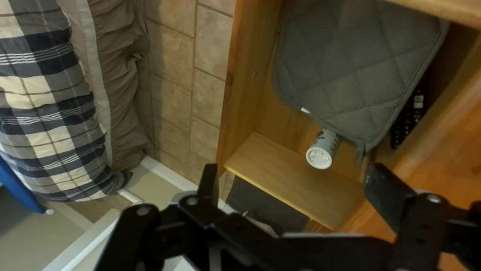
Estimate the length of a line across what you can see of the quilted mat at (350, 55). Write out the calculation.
True span ≈ 21.0 cm
Endpoints: (283, 14), (411, 94)
Span in pixels = √((411 − 283)² + (94 − 14)²) = 151 px
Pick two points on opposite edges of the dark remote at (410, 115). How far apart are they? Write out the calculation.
True span ≈ 9.7 cm
Endpoints: (391, 147), (426, 91)
Span in pixels = √((426 − 391)² + (147 − 91)²) = 66 px
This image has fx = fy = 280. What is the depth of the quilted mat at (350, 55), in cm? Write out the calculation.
Depth = focal length × true span ÷ span in pixels = 280 × 21.0 ÷ 151 = 38.9 cm
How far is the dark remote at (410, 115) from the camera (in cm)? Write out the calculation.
Depth = focal length × true span ÷ span in pixels = 280 × 9.7 ÷ 66 = 41.2 cm
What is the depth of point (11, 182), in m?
1.639
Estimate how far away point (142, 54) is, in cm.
158.6
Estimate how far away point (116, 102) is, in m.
1.623
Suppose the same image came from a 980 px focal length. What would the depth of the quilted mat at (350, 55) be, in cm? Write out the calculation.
Depth = focal length × true span ÷ span in pixels = 980 × 21.0 ÷ 151 = 136.3 cm
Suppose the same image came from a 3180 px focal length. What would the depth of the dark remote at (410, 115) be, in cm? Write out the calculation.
Depth = focal length × true span ÷ span in pixels = 3180 × 9.7 ÷ 66 = 467.4 cm
